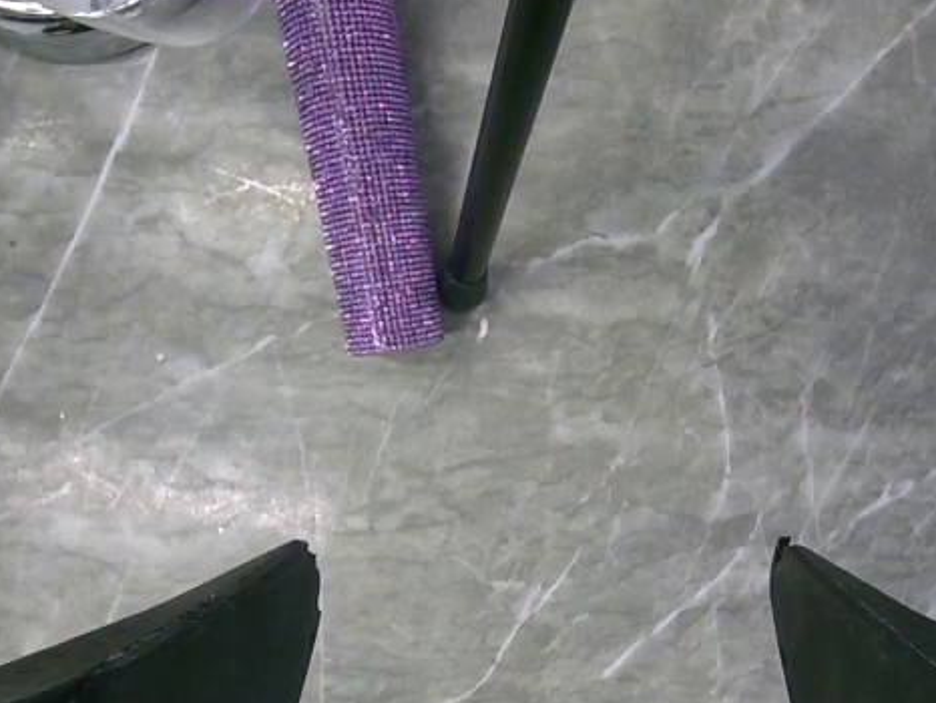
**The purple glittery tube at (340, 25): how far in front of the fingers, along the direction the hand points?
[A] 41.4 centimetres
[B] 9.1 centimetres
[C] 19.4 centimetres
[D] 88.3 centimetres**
[C] 19.4 centimetres

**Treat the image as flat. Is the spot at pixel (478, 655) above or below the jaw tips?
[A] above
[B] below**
[B] below

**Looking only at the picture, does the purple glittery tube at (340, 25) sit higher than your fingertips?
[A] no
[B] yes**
[B] yes

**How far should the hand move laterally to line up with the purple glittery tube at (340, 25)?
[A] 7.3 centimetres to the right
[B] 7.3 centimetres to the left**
[B] 7.3 centimetres to the left

